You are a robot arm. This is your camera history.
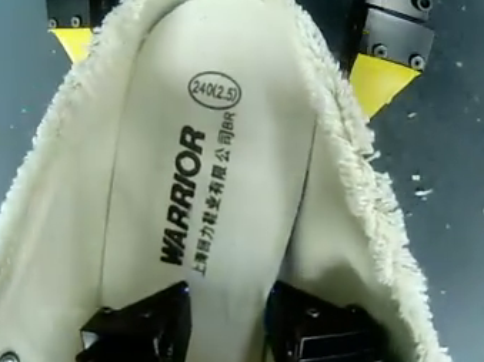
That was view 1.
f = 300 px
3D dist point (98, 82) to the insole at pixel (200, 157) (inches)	1.6
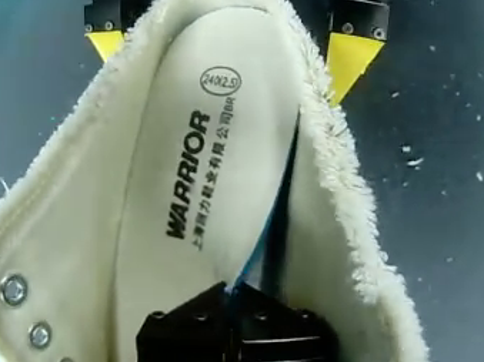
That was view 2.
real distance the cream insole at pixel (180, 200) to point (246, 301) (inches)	1.6
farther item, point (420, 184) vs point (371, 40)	point (420, 184)
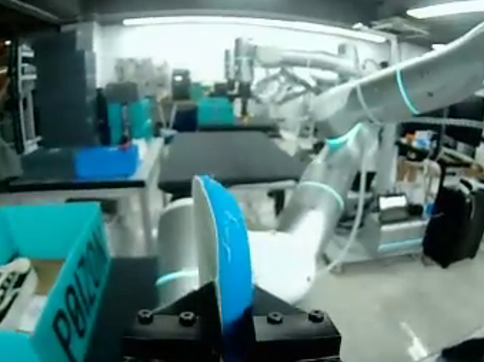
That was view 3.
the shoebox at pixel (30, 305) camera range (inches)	18.1
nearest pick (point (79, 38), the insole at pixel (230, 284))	insole at pixel (230, 284)
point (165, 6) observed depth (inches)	171.8
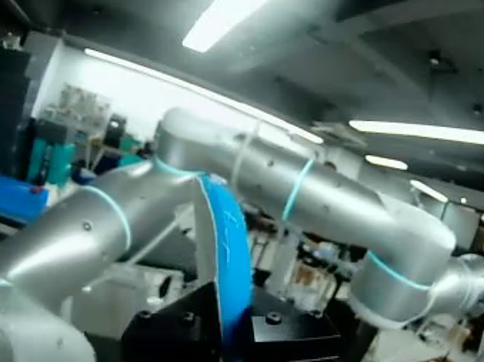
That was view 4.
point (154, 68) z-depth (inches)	186.6
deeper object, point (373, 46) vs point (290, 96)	point (290, 96)
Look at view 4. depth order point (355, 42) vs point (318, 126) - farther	point (318, 126)
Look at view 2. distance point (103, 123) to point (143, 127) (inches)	0.8
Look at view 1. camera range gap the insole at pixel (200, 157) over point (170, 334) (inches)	0.8
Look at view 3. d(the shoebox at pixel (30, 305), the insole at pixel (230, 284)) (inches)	23.5
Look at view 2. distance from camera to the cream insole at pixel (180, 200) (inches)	4.1
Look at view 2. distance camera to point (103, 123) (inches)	3.4
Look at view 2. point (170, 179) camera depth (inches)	4.1
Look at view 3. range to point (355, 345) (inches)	50.2
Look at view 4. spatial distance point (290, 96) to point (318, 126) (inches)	30.6
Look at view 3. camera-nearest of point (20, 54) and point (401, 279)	point (401, 279)
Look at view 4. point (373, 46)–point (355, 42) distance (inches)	7.9
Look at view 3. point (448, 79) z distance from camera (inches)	14.8
